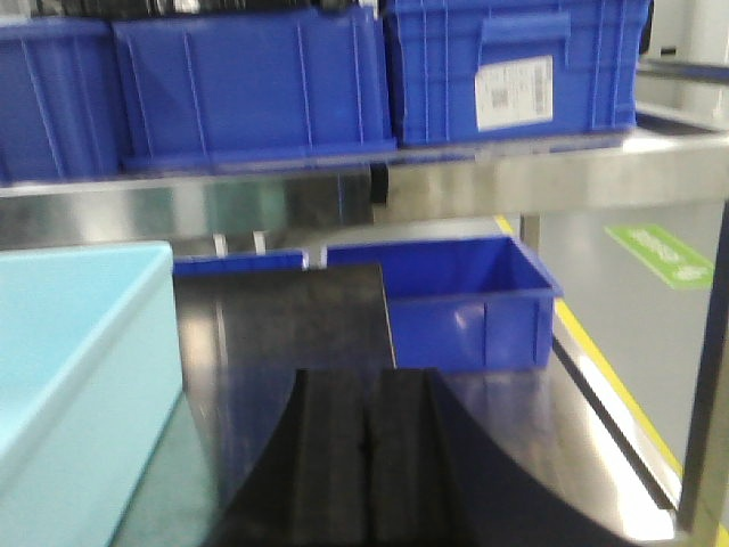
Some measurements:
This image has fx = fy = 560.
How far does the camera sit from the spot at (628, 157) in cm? I'd estimate 55.9 cm.
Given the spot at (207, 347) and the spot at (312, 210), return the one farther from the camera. Looks like the spot at (312, 210).
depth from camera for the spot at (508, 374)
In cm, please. About 111.5 cm.
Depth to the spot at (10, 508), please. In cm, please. I'd say 20.6 cm.
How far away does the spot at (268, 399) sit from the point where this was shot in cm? It's 38.9 cm away.
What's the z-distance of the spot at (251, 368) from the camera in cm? It's about 42.8 cm away.
